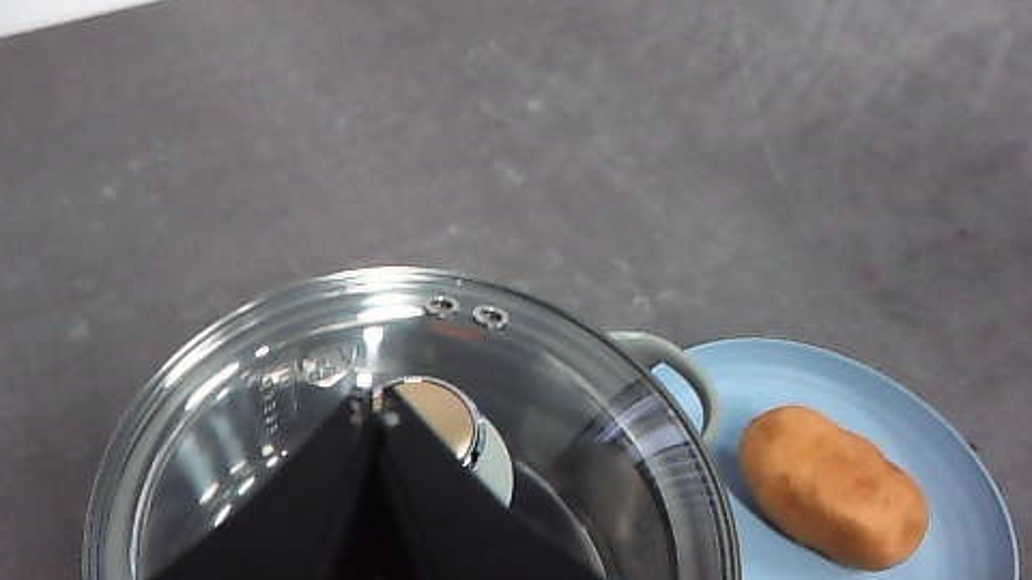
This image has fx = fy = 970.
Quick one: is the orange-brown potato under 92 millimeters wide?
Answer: Yes
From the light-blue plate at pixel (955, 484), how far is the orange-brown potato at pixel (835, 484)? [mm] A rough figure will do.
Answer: 101 millimeters
